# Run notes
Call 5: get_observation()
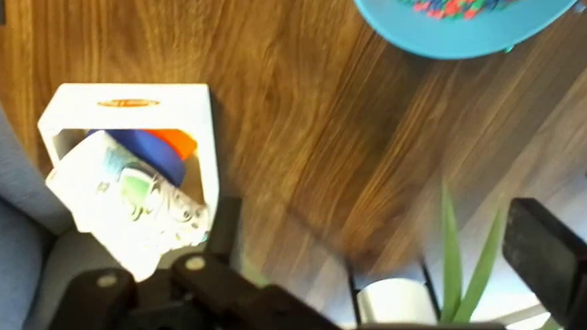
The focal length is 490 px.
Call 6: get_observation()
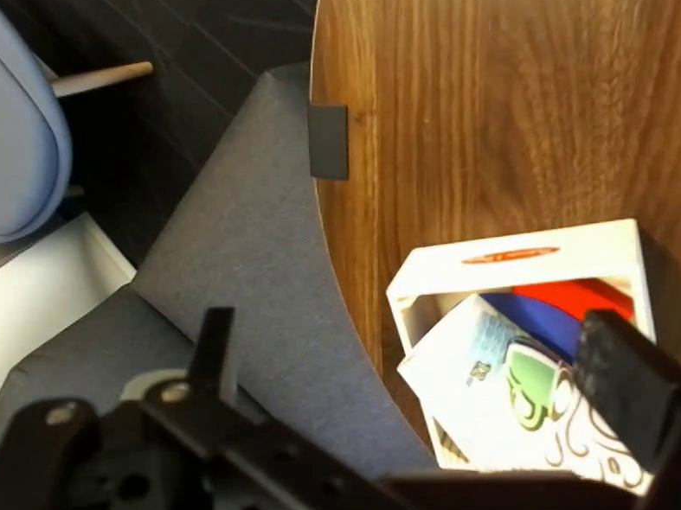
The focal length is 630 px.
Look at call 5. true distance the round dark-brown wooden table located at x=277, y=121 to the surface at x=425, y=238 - 254 mm
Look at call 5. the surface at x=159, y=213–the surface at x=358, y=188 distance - 233 mm
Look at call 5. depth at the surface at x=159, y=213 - 394 mm
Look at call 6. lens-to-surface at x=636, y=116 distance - 351 mm
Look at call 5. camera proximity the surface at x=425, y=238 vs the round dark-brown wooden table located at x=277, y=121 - The round dark-brown wooden table located at x=277, y=121
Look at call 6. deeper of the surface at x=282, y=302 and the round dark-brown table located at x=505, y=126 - The surface at x=282, y=302
